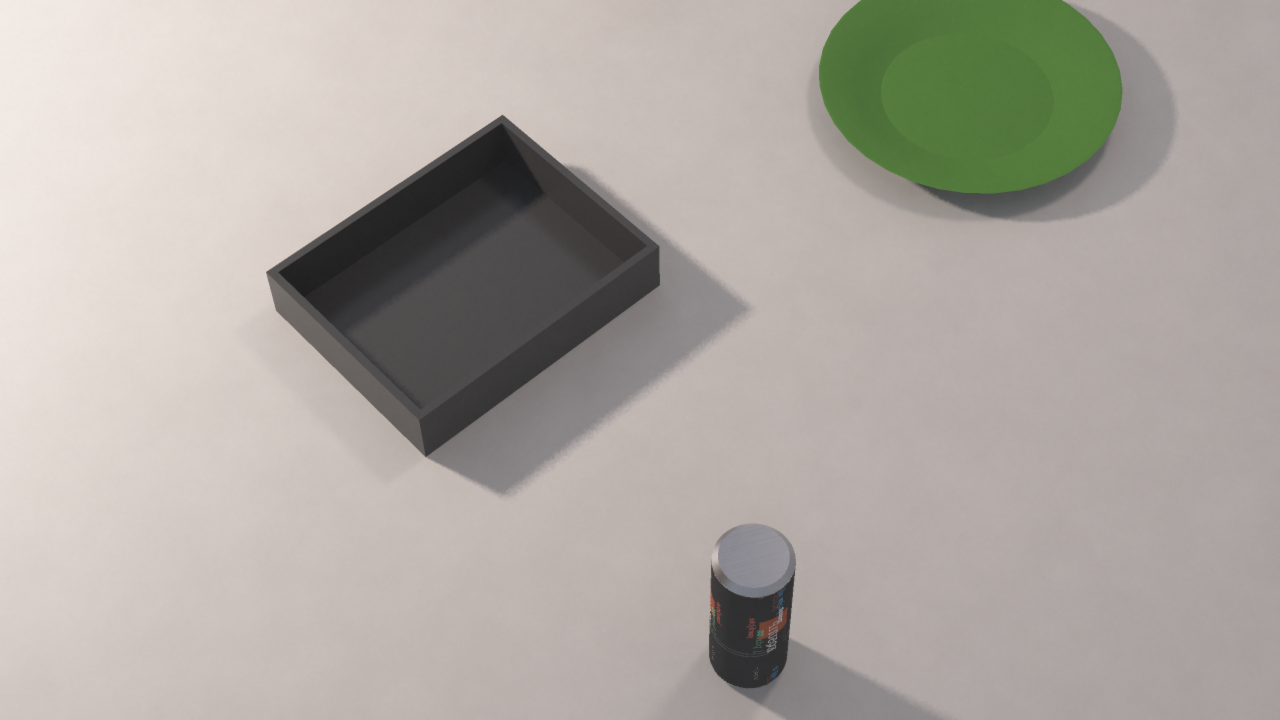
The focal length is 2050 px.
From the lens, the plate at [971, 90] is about 5.5 feet away.
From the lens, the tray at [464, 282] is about 5.2 feet away.
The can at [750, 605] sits 4.2 feet from the camera.
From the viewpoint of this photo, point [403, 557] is 4.7 feet away.
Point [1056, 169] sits 5.3 feet from the camera.
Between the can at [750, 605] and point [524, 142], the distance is 1.6 feet.
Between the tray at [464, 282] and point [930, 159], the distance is 1.3 feet.
